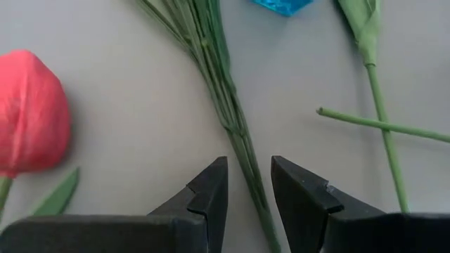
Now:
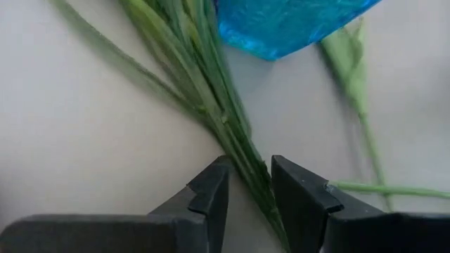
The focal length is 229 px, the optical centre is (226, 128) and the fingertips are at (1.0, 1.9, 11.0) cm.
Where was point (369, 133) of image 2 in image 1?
[375, 81]
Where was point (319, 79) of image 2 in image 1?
[332, 32]
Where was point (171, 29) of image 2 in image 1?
out of view
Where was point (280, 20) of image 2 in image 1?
out of view
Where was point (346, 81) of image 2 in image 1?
[358, 32]
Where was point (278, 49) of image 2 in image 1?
[292, 4]
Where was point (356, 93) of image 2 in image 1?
[367, 43]
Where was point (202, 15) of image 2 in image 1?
out of view
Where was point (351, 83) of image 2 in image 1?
[363, 34]
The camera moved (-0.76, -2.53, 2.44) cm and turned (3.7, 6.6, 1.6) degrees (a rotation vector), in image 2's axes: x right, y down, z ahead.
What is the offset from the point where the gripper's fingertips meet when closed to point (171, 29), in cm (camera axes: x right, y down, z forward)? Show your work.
Match in image 1: out of view, so can't triangulate
Estimated depth ≈ 11.4 cm
Right of the camera = (x − centre x) × depth / focal length = (171 − 226) × 11.4 / 229 = -2.7 cm
Down from the camera = (y − centre y) × depth / focal length = (29 − 128) × 11.4 / 229 = -4.9 cm
From the fingertips = (right, down, depth) − fingertips = (-2.7, -4.9, 11.4) − (1.0, 1.9, 11.0) = (-3.7, -6.8, 0.4) cm
Is that point where the fingertips would close? no
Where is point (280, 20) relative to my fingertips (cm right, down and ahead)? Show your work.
Match in image 1: out of view, so can't triangulate
Estimated depth ≈ 10.5 cm
Right of the camera = (x − centre x) × depth / focal length = (280 − 226) × 10.5 / 229 = 2.5 cm
Down from the camera = (y − centre y) × depth / focal length = (20 − 128) × 10.5 / 229 = -5.0 cm
From the fingertips = (right, down, depth) − fingertips = (2.5, -5.0, 10.5) − (1.0, 1.9, 11.0) = (1.5, -6.9, -0.5) cm
Is that point where the fingertips would close? no
